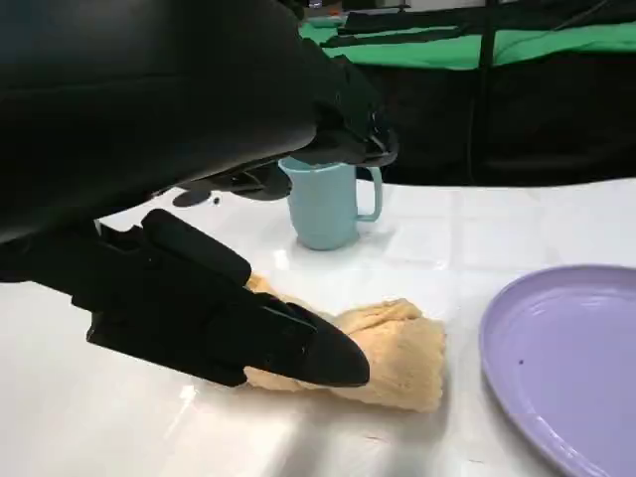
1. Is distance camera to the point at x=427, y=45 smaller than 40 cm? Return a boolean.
false
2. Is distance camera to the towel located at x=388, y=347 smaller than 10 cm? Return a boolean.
false
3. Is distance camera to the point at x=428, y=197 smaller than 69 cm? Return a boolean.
true
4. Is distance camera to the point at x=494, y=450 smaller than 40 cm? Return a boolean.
true
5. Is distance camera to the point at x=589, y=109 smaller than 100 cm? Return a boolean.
true
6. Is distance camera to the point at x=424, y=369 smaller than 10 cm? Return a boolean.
false
